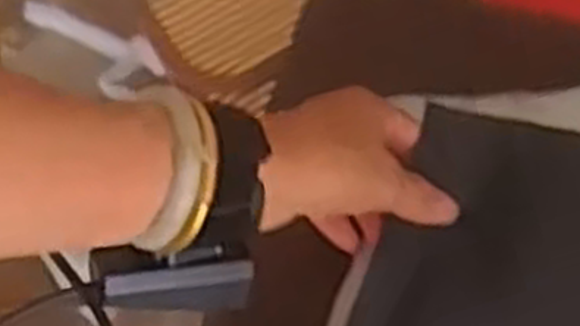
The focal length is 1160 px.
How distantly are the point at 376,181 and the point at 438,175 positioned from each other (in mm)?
74

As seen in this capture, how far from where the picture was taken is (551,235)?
22.81 inches

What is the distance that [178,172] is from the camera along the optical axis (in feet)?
1.50

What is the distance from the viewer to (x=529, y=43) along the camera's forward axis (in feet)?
2.10

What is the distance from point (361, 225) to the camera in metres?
0.60

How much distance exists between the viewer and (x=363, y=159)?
51.7 cm

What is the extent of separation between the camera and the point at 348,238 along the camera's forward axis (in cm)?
60.0

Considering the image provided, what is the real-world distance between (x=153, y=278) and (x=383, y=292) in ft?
0.43

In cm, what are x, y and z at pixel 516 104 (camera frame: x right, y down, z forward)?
(11.7, -3.0, 59.4)

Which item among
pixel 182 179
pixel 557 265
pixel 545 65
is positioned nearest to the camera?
pixel 182 179

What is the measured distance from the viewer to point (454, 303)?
0.58 metres

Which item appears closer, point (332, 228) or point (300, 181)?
point (300, 181)

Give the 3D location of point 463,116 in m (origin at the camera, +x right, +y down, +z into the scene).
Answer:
(0.090, -0.024, 0.596)

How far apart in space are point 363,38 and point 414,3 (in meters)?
0.04

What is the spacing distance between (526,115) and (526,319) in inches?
4.06

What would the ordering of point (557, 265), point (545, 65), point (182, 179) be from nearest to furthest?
point (182, 179) < point (557, 265) < point (545, 65)

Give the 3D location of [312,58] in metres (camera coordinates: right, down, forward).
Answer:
(0.013, -0.061, 0.673)

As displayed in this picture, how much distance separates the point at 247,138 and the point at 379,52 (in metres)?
0.21

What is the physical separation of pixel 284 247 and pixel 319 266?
0.02 m

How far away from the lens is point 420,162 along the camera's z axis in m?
0.59

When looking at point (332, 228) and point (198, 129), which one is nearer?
point (198, 129)

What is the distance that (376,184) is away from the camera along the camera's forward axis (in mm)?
524

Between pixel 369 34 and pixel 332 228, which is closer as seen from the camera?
pixel 332 228
